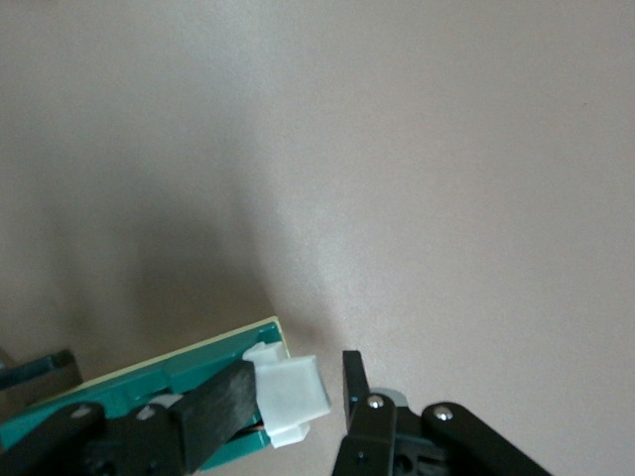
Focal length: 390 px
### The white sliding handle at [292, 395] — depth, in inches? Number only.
5.8

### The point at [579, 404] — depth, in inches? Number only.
8.9

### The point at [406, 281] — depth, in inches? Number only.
8.4

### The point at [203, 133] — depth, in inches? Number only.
7.9

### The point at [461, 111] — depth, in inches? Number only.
8.8

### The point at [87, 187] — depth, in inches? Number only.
7.6

